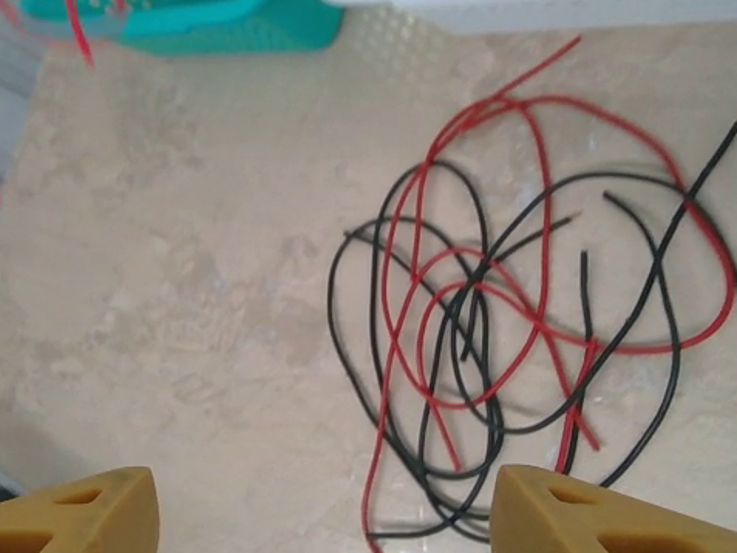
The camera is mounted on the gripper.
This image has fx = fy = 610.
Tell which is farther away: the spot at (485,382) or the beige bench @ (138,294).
The beige bench @ (138,294)
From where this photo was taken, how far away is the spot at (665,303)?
Around 0.294 m
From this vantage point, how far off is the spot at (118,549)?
Around 0.077 m
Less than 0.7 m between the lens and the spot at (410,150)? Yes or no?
Yes
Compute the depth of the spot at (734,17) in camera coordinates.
Around 0.300 m
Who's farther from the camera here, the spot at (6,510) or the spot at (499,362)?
The spot at (499,362)
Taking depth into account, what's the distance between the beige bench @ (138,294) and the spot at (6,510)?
Around 0.420 m
